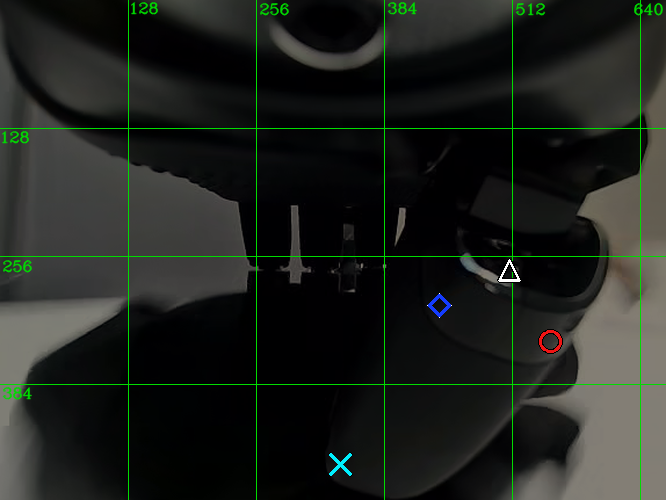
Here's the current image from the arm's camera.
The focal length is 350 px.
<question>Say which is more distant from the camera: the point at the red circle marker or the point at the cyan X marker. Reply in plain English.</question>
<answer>The point at the cyan X marker is further.</answer>
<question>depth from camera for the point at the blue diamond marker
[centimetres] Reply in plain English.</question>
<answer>7.6 centimetres from the camera.</answer>
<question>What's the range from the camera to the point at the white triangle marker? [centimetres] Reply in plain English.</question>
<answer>6.9 centimetres from the camera.</answer>
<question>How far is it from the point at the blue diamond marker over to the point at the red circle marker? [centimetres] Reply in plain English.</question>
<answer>Best guess: 2.6 centimetres.</answer>
